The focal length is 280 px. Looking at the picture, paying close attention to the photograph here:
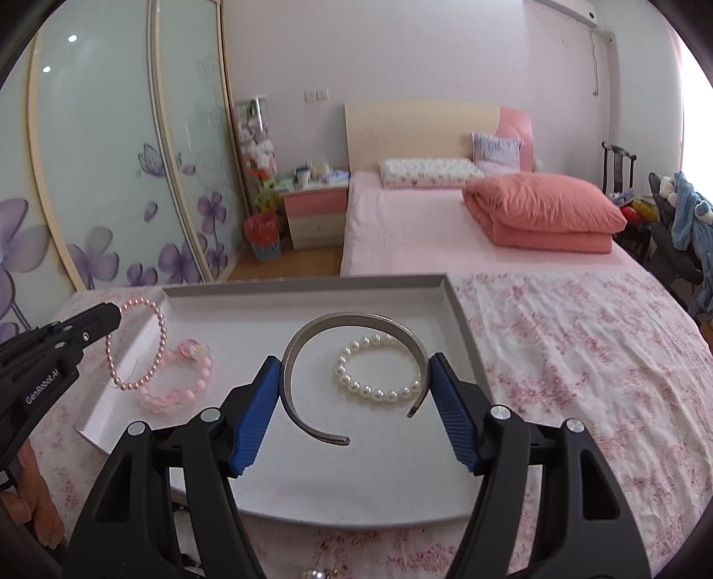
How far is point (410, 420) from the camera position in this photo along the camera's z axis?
169mm

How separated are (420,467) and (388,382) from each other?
7.0 centimetres

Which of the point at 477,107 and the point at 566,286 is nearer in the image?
the point at 566,286

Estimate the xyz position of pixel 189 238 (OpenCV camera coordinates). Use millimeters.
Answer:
(-956, -290, 1349)

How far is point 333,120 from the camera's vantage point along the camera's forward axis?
5.685 feet

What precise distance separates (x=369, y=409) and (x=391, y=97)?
6.788ft

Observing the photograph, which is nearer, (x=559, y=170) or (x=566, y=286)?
(x=566, y=286)

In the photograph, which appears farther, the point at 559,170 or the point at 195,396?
the point at 559,170

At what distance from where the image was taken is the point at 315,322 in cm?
13.6

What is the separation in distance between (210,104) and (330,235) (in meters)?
1.319

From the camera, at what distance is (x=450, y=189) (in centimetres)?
150.0

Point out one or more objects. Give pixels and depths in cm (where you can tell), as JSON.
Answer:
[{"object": "open silver bangle", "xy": [311, 334]}, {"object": "floral cloth", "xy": [579, 356], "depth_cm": 18.5}, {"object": "pale pink chunky bracelet", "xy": [178, 382]}, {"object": "white pearl bracelet", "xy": [379, 369]}, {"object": "shallow white tray", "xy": [450, 298], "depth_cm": 23.8}]

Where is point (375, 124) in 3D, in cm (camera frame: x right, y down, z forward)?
(13.5, -116.7, 169.1)

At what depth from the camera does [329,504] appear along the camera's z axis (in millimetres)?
125

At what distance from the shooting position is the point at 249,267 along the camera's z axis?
183.7 cm

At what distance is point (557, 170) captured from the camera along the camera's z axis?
1.801 meters

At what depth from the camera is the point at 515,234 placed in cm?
90.3

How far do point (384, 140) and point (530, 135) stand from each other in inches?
47.19
